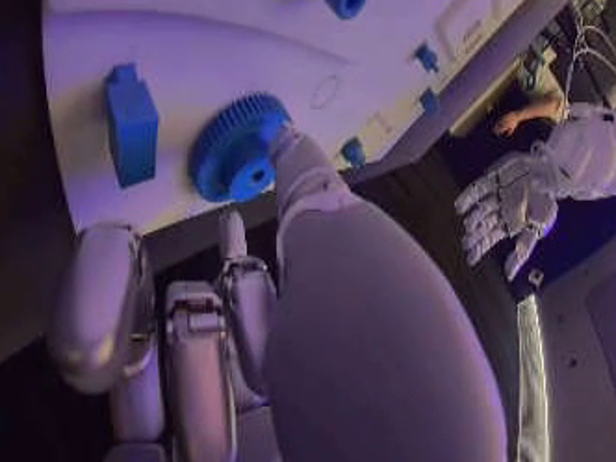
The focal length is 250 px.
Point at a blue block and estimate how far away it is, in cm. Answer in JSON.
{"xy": [130, 110], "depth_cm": 5.3}
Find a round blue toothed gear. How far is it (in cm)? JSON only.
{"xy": [231, 160], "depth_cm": 11.5}
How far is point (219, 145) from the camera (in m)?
0.108
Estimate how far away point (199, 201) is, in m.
0.156
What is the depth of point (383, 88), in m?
0.185
